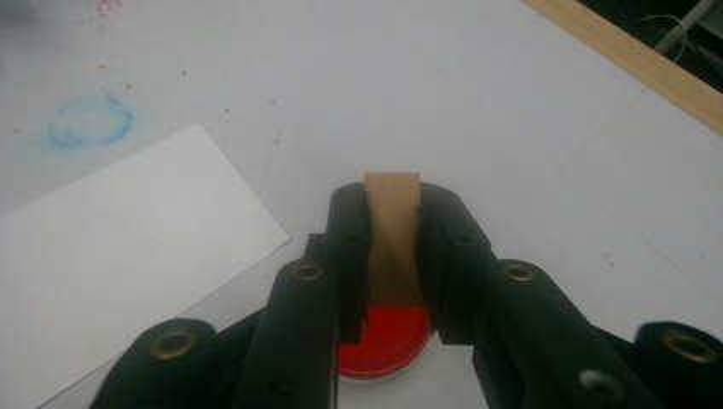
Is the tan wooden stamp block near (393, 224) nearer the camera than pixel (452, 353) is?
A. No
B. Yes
B
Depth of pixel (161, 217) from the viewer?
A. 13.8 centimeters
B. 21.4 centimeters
B
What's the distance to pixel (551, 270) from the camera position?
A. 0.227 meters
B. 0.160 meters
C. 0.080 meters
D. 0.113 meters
A
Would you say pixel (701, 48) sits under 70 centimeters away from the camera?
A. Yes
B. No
B
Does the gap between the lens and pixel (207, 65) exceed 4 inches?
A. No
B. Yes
B
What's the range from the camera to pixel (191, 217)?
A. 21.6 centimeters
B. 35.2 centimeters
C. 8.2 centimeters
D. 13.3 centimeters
A
